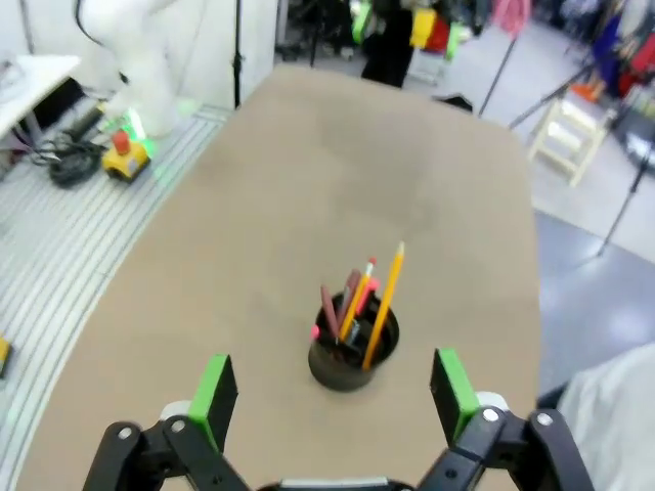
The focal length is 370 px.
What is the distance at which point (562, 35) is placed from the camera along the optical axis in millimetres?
4976

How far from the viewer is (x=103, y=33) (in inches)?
20.43

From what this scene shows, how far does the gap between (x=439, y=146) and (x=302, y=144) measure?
0.888 ft

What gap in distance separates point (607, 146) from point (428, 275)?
3603mm

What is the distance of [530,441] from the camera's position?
0.285 ft

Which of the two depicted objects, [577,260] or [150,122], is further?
[577,260]

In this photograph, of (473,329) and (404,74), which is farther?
(404,74)

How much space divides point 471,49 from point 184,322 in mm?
4132

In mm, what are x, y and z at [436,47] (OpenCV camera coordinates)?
(519, -992, 1531)

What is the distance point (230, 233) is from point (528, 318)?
1.491ft

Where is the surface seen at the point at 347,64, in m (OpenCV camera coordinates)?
(0.159, -1.538, 2.732)

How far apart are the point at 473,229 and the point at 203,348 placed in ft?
1.463

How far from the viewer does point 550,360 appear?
1477 millimetres

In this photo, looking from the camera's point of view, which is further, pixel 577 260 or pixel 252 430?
pixel 577 260

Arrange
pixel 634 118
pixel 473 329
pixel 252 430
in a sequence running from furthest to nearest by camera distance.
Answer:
1. pixel 634 118
2. pixel 473 329
3. pixel 252 430

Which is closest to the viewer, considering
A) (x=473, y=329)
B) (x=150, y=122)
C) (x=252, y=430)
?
(x=252, y=430)

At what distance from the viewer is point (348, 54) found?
8.970 feet

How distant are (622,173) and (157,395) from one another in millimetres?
3720

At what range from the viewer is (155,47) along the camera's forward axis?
64.2cm

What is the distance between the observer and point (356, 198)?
0.581m

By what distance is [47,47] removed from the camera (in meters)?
1.243

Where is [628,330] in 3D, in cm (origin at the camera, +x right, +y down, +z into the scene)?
(174.2, 43.7, 161.3)

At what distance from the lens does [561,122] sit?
104.43 inches
